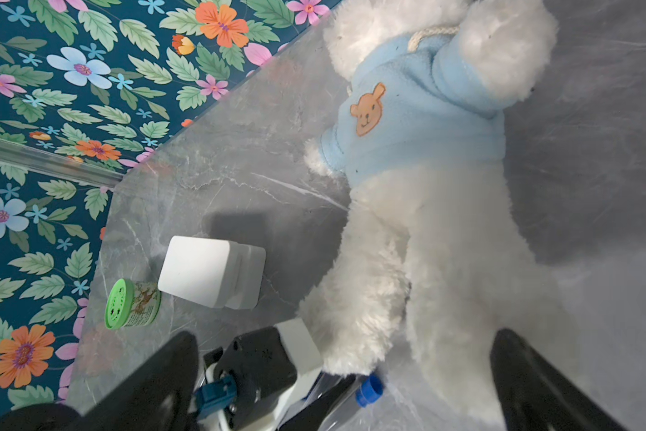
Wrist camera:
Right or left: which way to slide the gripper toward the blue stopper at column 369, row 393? Right
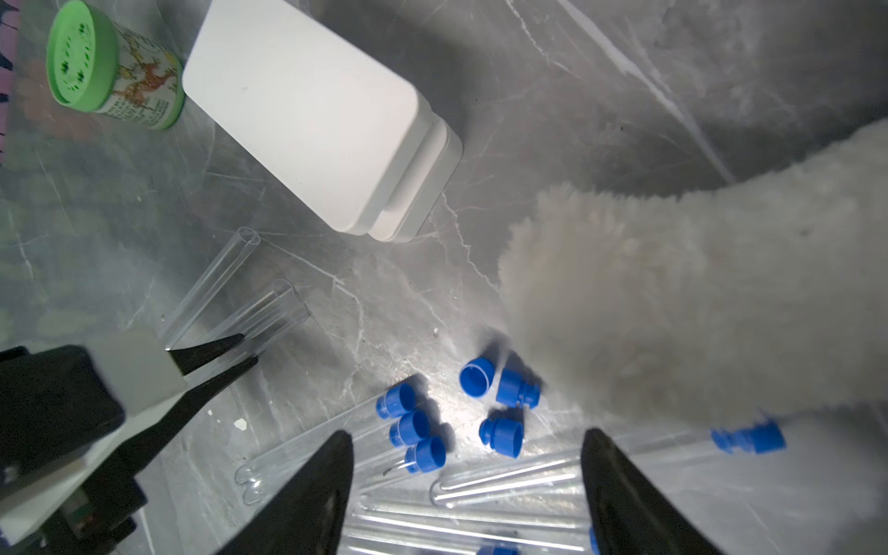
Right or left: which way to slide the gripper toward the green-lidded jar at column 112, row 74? Left
